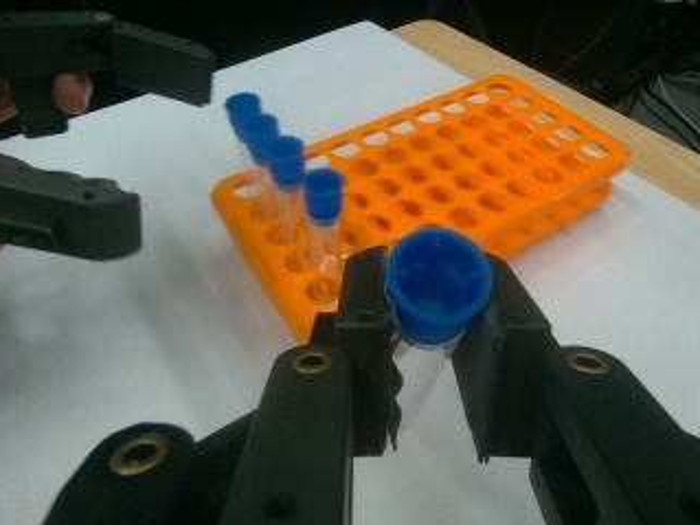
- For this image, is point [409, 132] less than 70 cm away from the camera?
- yes
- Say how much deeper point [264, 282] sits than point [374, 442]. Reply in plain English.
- Behind point [374, 442], at a greater camera distance, sits point [264, 282], by 16.8 cm.
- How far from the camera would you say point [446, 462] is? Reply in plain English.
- Looking through the camera, point [446, 462] is about 22.5 cm away.
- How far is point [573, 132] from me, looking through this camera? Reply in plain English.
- Seen from the camera, point [573, 132] lies at a depth of 32.0 cm.
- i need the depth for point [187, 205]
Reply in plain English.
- The camera is separated from point [187, 205] by 35.1 cm.
